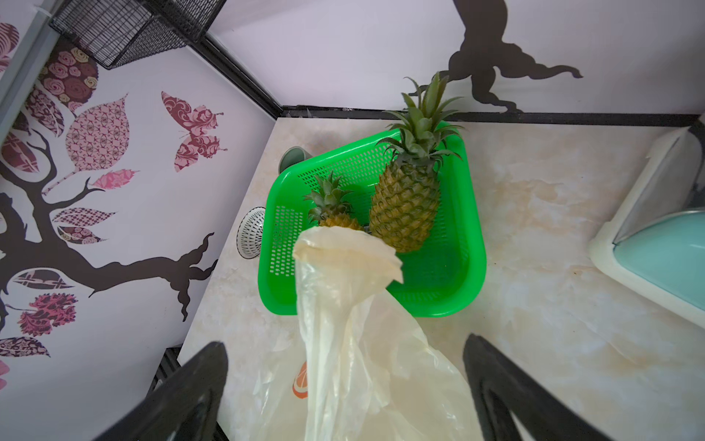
If you compare the green perforated basket at pixel (444, 270) and the pineapple at pixel (407, 190), the one nearest the gripper jaws is the pineapple.
